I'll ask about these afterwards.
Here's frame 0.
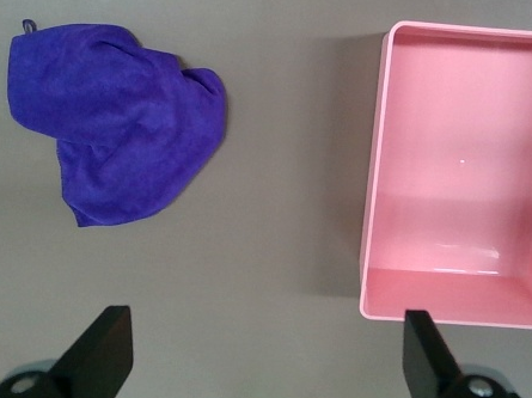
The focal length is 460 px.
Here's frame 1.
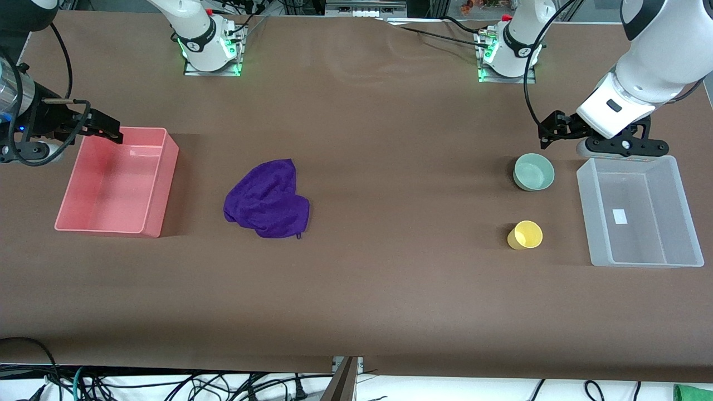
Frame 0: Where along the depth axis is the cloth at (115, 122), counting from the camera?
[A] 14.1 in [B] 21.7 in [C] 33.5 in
B
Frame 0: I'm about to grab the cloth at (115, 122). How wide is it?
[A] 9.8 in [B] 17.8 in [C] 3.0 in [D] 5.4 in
A
